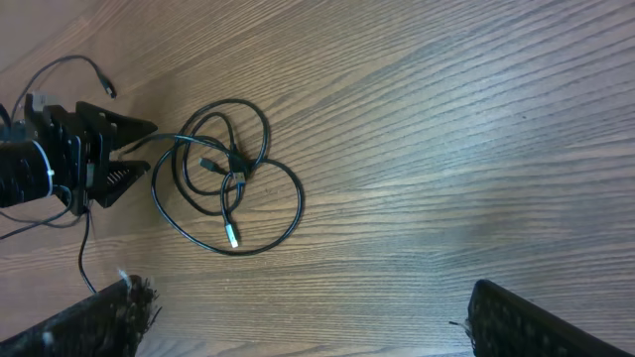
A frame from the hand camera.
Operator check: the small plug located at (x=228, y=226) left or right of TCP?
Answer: left
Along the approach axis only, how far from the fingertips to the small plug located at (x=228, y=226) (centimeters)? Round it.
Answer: 27 cm
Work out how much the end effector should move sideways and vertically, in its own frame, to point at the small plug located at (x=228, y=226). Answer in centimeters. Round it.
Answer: left by 11 cm, then down by 15 cm
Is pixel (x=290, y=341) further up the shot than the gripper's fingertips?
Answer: no
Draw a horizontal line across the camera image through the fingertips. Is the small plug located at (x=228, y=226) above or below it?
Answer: above
